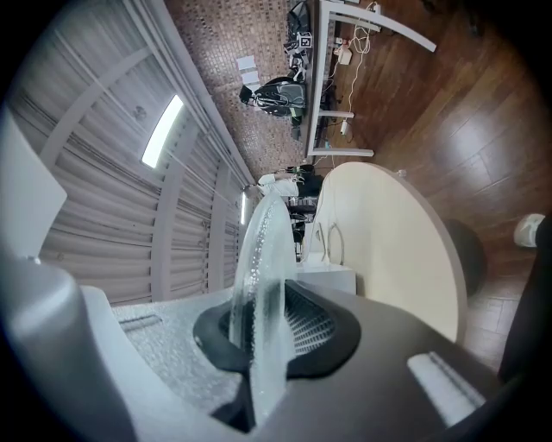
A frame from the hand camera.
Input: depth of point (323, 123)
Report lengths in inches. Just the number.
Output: 91.9
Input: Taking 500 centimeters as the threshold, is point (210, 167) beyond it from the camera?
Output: No
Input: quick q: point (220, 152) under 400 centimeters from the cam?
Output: Yes
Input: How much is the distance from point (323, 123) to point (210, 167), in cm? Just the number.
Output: 287.7
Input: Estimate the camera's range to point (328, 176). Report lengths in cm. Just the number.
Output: 51.6
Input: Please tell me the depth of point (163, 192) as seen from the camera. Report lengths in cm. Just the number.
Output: 158.4
